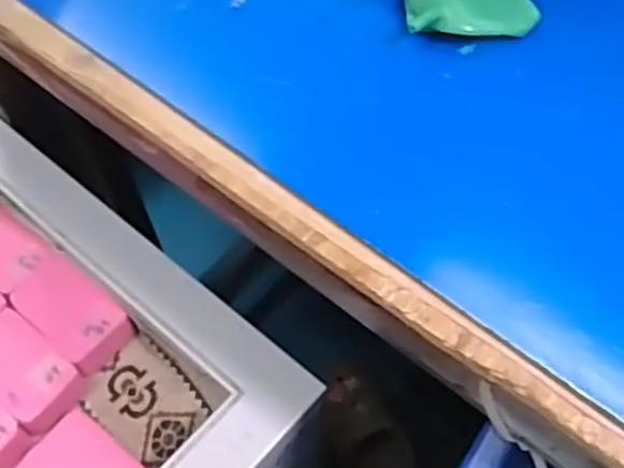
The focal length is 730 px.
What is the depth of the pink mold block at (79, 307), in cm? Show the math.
Edges: (31, 272), (115, 354)
Actual size: about 7.6 cm
Apparent size = sqrt((115 - 31)^2 + (354 - 272)^2) = 117 px
Distance from the camera = focal length * actual size / apparent size = 730 * 7.6 / 117 = 47.4 cm
